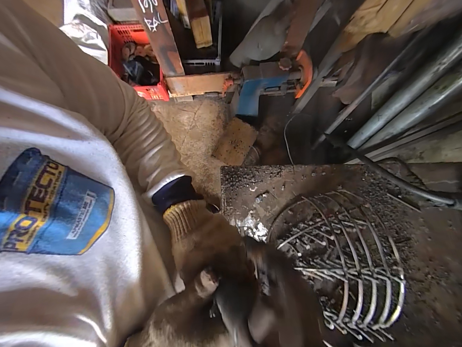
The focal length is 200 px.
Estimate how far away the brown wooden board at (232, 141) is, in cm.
125.6
